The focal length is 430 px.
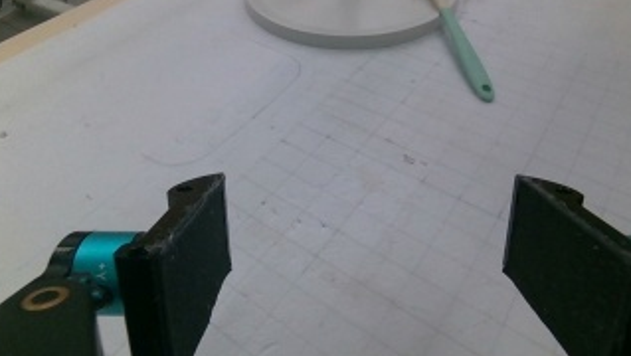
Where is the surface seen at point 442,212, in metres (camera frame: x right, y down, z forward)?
(0.072, 0.020, 0.243)

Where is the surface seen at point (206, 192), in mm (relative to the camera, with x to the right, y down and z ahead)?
(-24, 3, 95)

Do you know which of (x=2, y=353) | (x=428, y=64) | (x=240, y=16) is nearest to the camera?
(x=2, y=353)

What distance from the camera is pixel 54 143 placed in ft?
0.979

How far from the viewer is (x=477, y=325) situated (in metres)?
0.199

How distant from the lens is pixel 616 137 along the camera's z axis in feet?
0.910

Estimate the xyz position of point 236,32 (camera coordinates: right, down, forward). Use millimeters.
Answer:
(-70, -129, 383)

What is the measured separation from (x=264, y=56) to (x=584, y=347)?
322 mm

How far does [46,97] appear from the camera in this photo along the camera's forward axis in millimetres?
333

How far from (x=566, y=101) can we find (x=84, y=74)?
0.373 meters

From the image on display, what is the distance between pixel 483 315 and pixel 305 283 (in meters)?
0.088

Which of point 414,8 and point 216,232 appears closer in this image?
point 216,232

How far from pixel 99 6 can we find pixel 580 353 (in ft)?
1.585

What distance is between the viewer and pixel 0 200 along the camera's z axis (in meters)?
0.266

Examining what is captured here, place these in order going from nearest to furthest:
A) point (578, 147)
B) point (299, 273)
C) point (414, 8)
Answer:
point (299, 273), point (578, 147), point (414, 8)

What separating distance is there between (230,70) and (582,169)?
10.27 inches

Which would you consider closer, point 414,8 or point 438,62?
point 438,62

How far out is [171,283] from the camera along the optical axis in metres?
0.072

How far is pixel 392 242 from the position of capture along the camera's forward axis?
0.762 feet

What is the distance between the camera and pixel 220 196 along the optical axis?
106 mm

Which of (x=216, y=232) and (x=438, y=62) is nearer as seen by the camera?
(x=216, y=232)

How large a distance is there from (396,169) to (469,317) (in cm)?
10.0

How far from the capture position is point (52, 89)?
339 mm
